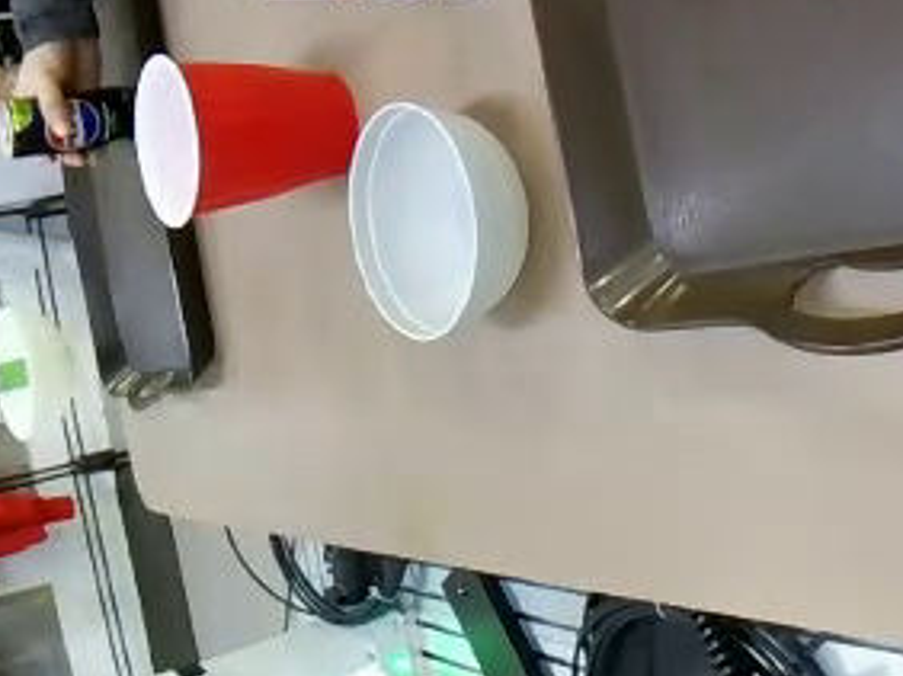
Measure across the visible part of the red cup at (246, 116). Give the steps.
True size: about 7.8 cm
Edge pixels: (246, 65), (246, 203)
Apparent size = 203 - 65 = 138 px
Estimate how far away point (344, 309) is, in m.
0.712
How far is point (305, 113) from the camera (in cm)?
62.8
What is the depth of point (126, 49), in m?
0.892
